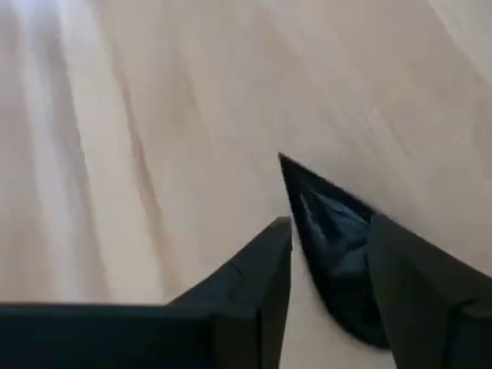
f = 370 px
left or right to line up w/ the plate near x=337, y=250?
right
How far above or below the gripper's pointing line is the plate near x=337, y=250 in the wrist camera image?
down by 3.6 centimeters
